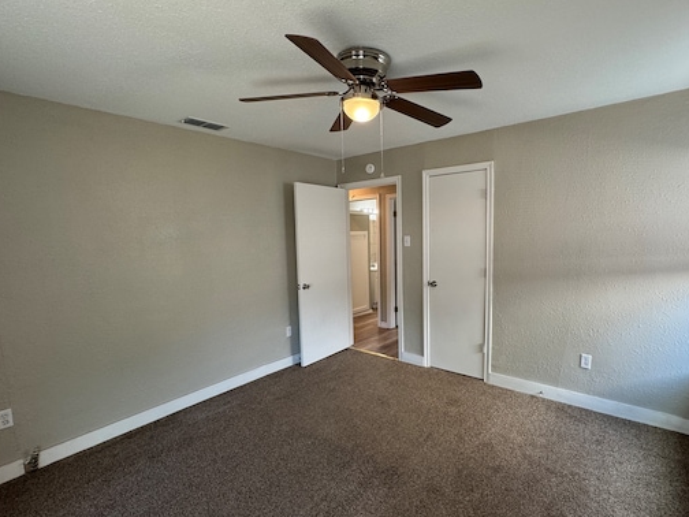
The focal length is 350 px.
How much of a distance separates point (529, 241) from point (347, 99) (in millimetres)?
1950

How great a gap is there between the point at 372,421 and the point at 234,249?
1.93 m

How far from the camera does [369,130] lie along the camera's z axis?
2.99m

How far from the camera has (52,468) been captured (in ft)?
7.61

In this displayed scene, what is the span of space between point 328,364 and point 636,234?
2.96 meters

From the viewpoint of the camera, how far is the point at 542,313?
272 cm

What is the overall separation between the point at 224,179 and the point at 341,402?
2.18 m

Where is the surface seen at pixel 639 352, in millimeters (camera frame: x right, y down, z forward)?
(2112, 673, 2265)

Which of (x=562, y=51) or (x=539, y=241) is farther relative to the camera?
(x=539, y=241)

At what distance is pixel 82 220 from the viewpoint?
249 centimetres

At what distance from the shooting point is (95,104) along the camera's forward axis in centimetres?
244

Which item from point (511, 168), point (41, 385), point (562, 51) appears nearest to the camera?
point (562, 51)

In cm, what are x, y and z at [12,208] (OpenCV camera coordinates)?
(-193, -29, 225)

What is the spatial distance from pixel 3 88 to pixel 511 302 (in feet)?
12.2

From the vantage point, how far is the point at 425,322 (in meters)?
3.48

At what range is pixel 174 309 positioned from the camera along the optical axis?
293 cm

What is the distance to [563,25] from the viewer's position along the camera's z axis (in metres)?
1.43

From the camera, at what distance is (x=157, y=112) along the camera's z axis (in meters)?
2.60

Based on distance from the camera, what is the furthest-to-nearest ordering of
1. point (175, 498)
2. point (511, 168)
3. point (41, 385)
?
point (511, 168)
point (41, 385)
point (175, 498)

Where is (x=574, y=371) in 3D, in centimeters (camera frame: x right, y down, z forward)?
(184, 90, 257)

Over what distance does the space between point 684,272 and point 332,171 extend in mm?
3336

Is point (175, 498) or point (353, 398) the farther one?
point (353, 398)

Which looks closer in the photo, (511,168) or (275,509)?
(275,509)
